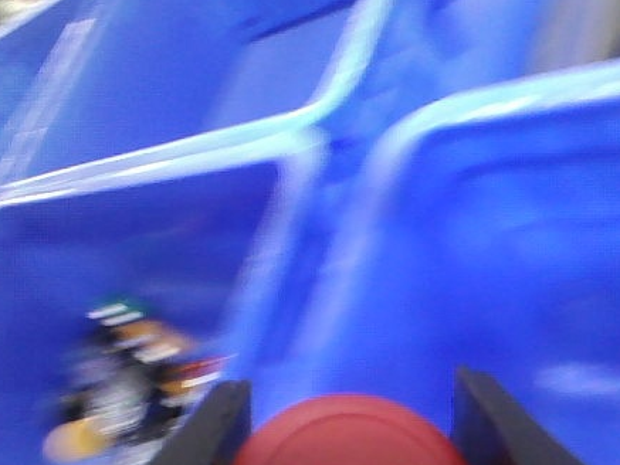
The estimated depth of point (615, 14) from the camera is 450 mm.
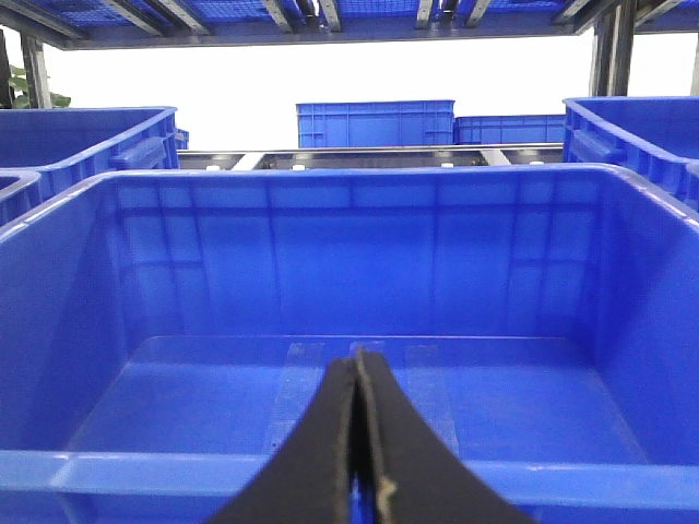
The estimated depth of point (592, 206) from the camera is 421 mm.
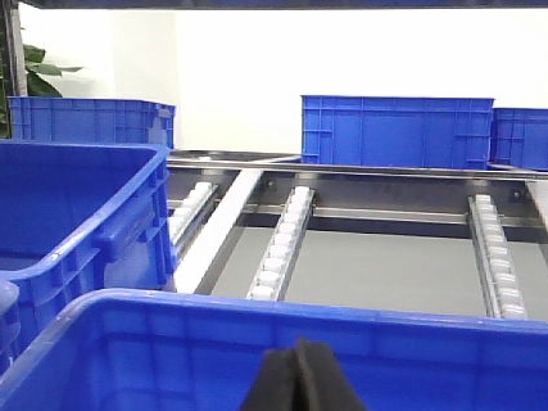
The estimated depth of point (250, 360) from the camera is 439 mm.
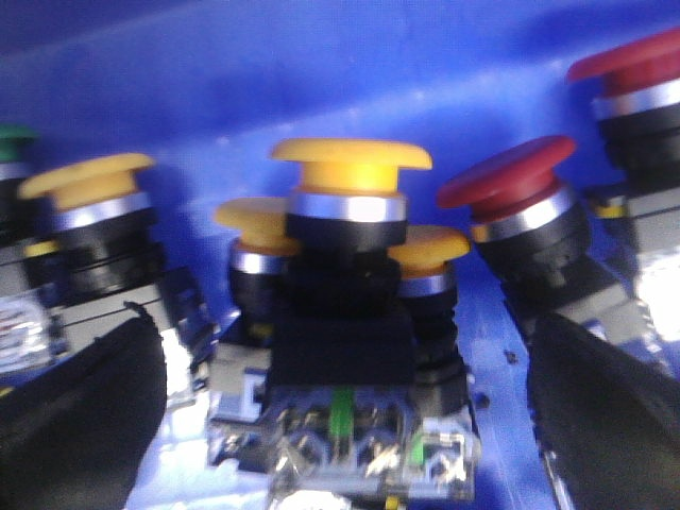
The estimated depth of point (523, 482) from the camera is 172 mm.
